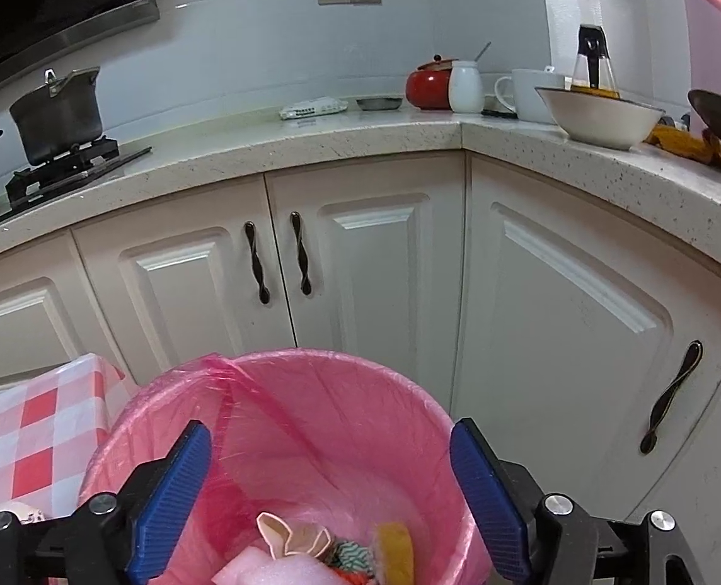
Operator: Pick the farther one: the point at column 541, row 223 or the point at column 643, row 376.
Robot: point at column 541, row 223
Operator: Please compare the point at column 607, row 343 and the point at column 385, row 306 and say which is nearer to the camera.
Robot: point at column 607, row 343
Operator: depth of the point at column 167, row 245
Give it in cm. Number only.
Robot: 50.1
Operator: Has the point at column 91, row 111 got more than 40 centimeters of space between it and the camera?
Robot: yes
